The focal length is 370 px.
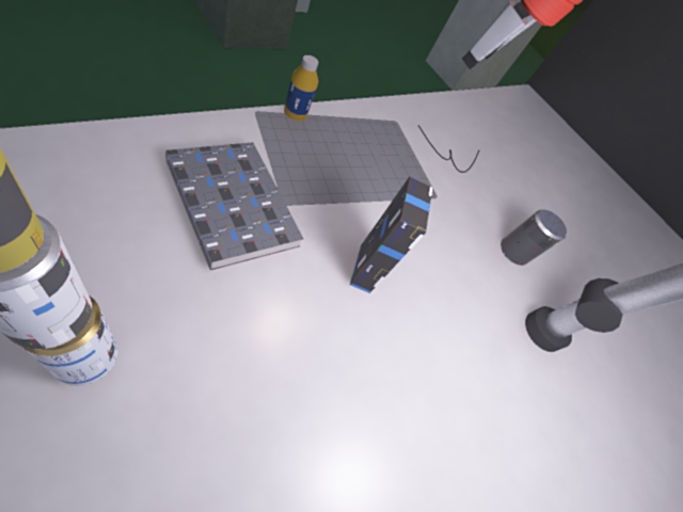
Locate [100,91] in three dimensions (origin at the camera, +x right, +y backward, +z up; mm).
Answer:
(-944, -1443, 647)

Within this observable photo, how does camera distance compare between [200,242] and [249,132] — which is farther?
[249,132]

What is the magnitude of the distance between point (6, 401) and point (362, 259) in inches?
18.43

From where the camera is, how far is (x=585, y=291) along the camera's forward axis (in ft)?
2.04

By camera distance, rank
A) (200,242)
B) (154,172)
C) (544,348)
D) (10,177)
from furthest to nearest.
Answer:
(544,348) → (154,172) → (200,242) → (10,177)

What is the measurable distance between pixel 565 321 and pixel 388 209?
1.243ft

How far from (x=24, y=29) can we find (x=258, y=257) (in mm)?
1707

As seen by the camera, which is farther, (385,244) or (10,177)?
(385,244)

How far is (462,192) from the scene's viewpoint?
0.86 metres

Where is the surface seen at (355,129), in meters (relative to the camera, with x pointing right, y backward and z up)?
(0.033, -0.848, 0.291)

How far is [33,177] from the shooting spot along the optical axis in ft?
1.74

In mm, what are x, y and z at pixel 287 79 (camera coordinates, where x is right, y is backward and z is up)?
(-278, -1899, 911)

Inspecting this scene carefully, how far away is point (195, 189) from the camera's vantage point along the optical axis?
585 mm

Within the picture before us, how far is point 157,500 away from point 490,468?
0.44 metres

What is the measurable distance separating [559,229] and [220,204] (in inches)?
25.08

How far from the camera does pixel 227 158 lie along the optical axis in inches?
25.25

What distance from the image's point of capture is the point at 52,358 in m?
0.34

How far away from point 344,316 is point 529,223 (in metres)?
0.43

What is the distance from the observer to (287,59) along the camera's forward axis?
1.99 m

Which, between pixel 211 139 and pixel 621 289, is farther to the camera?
pixel 211 139

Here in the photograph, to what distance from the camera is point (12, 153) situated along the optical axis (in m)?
0.54

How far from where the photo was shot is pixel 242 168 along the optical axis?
2.105ft

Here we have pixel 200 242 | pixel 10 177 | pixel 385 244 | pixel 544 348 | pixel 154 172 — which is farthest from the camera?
pixel 544 348
